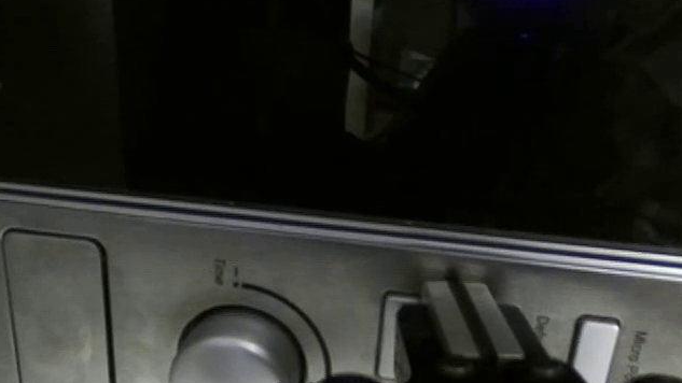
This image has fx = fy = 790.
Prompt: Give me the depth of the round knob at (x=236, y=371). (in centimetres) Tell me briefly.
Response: The round knob at (x=236, y=371) sits 18.5 centimetres from the camera.

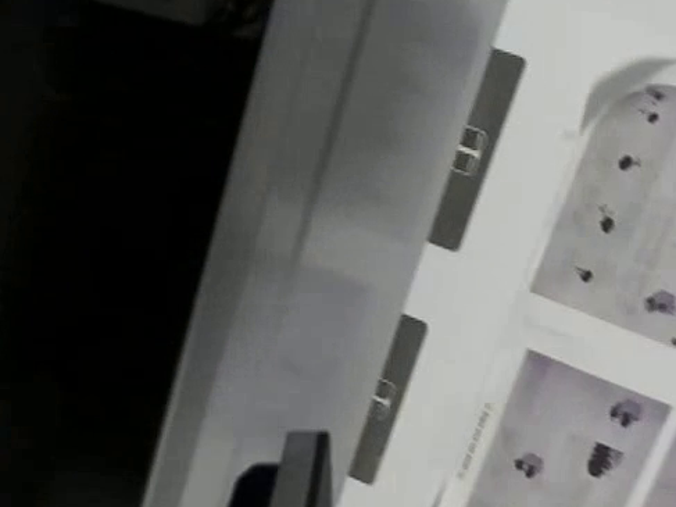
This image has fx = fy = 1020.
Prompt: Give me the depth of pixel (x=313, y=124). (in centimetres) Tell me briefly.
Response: Pixel (x=313, y=124) sits 31.5 centimetres from the camera.

